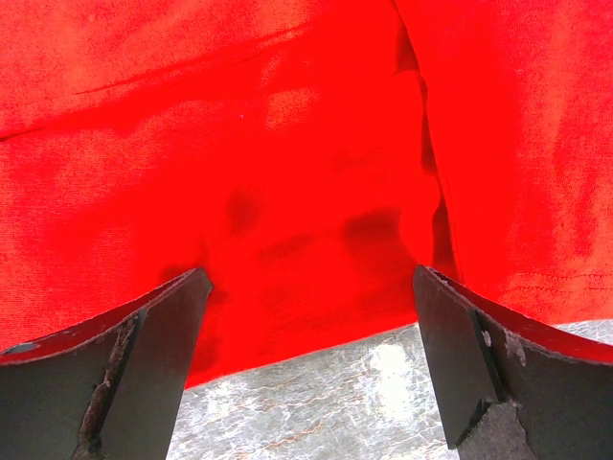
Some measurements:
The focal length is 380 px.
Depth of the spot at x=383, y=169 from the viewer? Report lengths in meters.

About 0.14 m

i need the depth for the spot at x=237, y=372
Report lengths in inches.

About 6 in

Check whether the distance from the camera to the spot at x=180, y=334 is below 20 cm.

Yes

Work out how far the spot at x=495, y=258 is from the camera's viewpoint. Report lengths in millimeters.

About 142 mm

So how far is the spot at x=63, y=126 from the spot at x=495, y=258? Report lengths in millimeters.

About 171 mm

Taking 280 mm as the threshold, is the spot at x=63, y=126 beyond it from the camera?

No

